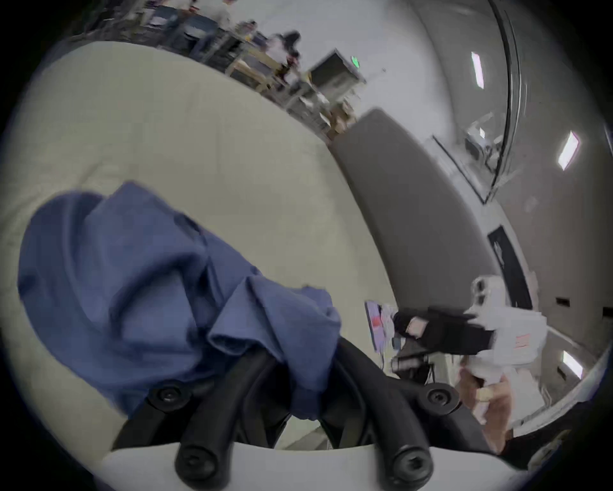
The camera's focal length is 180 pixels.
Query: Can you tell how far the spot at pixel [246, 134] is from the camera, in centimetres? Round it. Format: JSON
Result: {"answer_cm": 52}
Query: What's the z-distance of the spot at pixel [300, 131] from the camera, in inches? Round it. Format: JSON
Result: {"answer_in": 40}
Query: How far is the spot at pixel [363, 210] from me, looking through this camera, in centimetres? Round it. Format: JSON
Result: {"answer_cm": 93}
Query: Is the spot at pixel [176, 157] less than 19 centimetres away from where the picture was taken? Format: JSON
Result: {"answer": false}
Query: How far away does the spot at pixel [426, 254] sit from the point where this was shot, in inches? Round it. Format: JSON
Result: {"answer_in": 27}
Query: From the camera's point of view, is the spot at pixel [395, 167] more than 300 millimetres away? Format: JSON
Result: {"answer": true}
